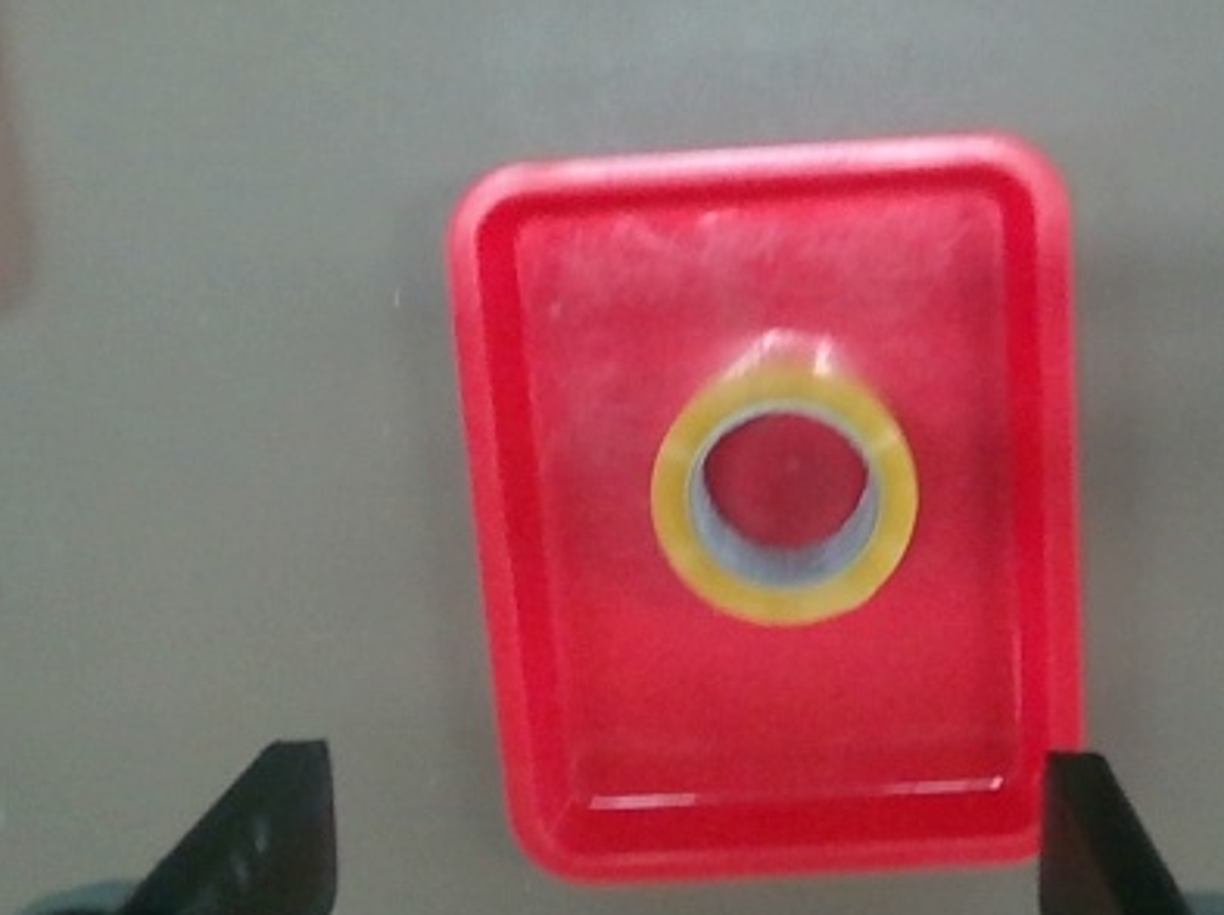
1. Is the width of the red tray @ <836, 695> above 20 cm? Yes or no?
yes
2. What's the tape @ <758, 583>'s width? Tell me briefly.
The tape @ <758, 583> is roughly 11.2 cm across.
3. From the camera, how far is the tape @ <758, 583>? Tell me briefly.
The depth of the tape @ <758, 583> is 51.7 cm.
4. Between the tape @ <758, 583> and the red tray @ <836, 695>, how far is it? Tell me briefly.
The distance from the red tray @ <836, 695> to the tape @ <758, 583> is 9.5 cm.
